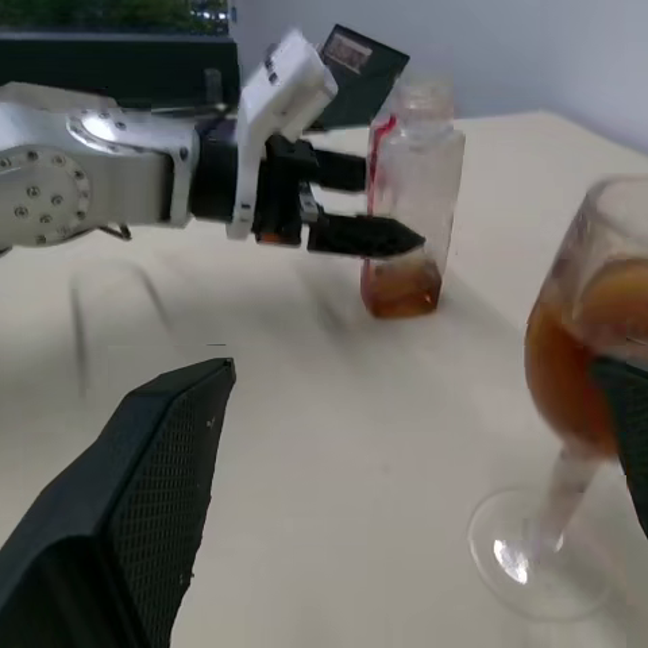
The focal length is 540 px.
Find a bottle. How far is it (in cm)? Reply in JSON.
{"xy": [416, 145], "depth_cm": 30.6}
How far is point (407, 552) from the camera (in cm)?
24.7
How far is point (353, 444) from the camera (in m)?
0.296
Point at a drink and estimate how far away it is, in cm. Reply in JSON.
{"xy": [398, 289], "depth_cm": 37.6}
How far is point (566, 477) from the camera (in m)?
0.211
